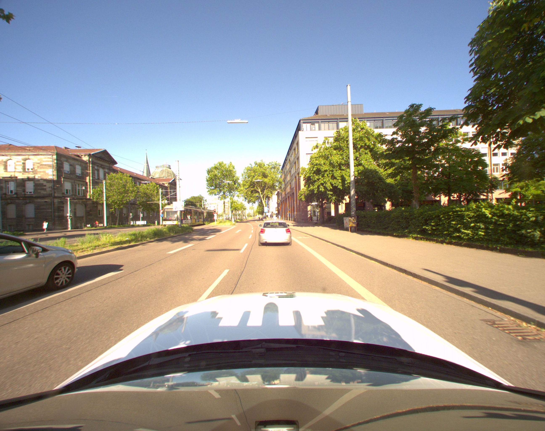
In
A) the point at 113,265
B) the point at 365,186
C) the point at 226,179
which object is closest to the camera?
the point at 113,265

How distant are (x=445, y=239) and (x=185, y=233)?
18784 millimetres

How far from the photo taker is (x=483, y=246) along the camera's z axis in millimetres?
7276

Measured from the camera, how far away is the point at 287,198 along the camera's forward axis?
6383cm

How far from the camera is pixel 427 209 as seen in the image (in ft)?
34.8

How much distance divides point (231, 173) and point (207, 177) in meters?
5.01

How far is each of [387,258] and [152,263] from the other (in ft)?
25.9

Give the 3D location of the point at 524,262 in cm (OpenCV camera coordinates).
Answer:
(651, 125, 536)

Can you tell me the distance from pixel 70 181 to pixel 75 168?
3.55 metres

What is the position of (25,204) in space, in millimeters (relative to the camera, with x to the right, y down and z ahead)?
(-49653, -1937, 40389)

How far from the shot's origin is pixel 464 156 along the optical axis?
2132 cm

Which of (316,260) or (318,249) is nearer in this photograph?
(316,260)

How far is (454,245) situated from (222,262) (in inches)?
358

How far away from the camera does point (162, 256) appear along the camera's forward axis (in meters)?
8.32

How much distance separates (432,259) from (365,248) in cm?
265

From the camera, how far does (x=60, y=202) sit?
135 feet

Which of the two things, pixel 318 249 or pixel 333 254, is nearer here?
pixel 333 254

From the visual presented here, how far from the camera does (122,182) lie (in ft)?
162

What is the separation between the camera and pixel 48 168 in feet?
134

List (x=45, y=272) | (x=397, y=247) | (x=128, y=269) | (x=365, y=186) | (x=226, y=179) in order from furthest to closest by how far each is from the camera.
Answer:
(x=226, y=179) → (x=365, y=186) → (x=397, y=247) → (x=128, y=269) → (x=45, y=272)

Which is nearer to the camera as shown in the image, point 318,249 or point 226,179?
point 318,249

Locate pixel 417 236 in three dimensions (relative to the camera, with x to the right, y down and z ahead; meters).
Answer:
(7.16, 1.13, 10.32)

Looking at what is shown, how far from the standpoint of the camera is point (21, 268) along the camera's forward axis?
3702 mm
